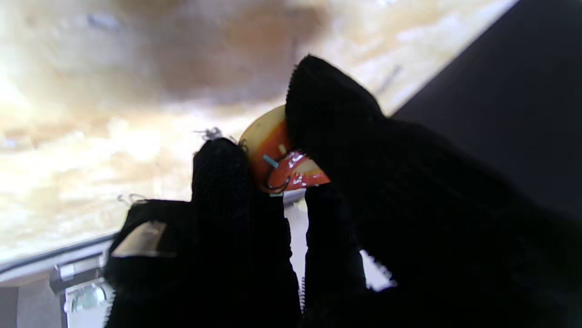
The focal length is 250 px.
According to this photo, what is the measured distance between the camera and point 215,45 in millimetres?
102

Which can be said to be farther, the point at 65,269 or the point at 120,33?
the point at 65,269

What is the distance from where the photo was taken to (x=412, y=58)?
0.512 ft

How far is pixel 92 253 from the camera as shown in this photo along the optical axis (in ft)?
1.231

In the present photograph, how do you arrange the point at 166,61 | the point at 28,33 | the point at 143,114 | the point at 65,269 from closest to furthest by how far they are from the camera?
the point at 28,33 → the point at 166,61 → the point at 143,114 → the point at 65,269

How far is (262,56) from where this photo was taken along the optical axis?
0.116m

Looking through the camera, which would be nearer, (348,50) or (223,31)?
(223,31)

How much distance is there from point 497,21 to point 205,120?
177mm

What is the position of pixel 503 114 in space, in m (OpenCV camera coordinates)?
(0.132, -0.029, 0.145)

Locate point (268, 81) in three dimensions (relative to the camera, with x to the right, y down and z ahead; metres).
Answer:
(-0.006, -0.045, 0.136)

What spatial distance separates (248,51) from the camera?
0.360 feet

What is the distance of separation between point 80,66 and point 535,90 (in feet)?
0.691

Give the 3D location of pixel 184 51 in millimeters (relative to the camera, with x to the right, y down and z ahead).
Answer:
(-38, -45, 99)

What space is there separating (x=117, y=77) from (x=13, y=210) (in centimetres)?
18.5

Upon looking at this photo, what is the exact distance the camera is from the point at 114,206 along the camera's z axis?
10.19 inches

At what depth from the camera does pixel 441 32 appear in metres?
0.139

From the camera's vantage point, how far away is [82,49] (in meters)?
0.085

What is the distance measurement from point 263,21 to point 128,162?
13.9cm

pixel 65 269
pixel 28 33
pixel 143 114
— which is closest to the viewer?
pixel 28 33

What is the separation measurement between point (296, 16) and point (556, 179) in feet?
0.513

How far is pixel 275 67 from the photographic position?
4.98 inches

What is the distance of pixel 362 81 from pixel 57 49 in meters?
0.156

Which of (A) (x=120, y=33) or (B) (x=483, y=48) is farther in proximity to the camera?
(B) (x=483, y=48)
